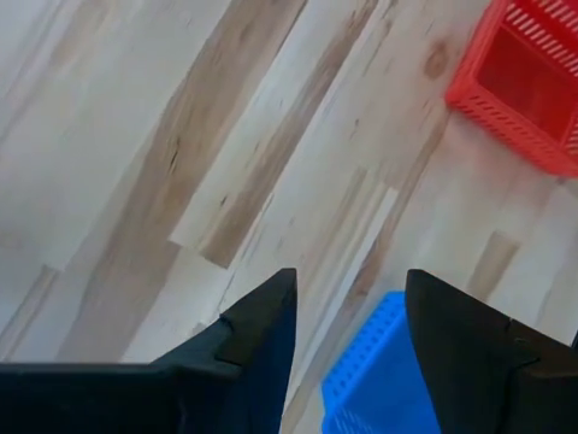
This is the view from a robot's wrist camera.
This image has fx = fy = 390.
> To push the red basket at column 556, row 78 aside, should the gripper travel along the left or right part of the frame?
right
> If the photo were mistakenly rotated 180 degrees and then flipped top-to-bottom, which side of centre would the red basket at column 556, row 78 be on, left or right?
left
